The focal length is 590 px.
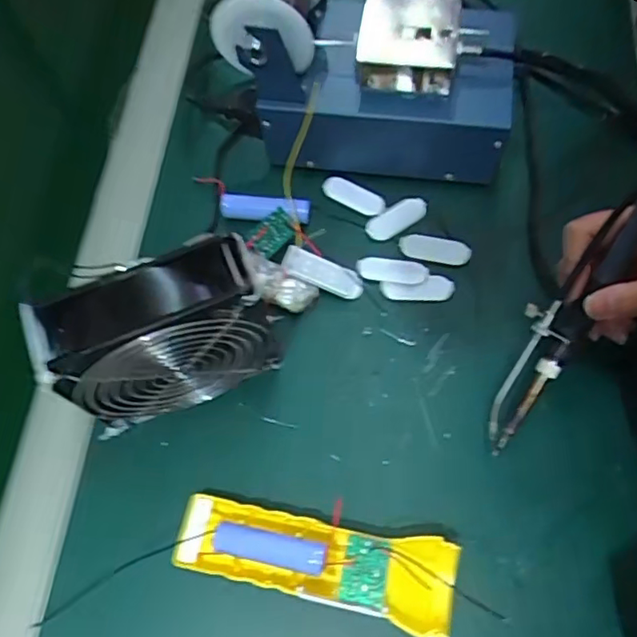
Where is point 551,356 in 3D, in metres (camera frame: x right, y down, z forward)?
(0.138, 0.023, 0.343)

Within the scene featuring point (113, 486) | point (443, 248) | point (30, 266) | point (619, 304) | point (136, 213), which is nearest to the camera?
point (619, 304)

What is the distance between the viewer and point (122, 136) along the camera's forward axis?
0.485 metres

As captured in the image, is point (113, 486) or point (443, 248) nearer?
point (113, 486)

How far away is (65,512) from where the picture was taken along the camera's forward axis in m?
0.396

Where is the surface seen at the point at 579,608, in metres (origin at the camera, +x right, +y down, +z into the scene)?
(0.155, 0.172, 0.342)

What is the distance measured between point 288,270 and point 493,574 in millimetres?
239

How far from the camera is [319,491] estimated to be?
383 millimetres

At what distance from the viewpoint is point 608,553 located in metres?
0.352

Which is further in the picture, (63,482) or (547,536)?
(63,482)

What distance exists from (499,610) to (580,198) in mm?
303

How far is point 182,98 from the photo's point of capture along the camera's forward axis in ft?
1.495

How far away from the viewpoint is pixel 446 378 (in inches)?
15.80

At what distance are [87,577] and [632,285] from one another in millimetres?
372

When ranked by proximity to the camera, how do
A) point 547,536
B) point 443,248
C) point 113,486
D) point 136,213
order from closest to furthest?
point 547,536
point 113,486
point 443,248
point 136,213

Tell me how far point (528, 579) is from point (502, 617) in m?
0.027

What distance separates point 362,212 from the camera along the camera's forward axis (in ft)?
1.496

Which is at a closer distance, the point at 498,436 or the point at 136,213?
the point at 498,436

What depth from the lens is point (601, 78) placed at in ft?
1.551

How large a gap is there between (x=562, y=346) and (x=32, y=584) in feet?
1.183

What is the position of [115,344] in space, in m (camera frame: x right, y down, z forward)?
(-0.102, 0.013, 0.301)

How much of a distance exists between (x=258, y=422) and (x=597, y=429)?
21.9 centimetres

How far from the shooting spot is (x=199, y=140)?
484mm
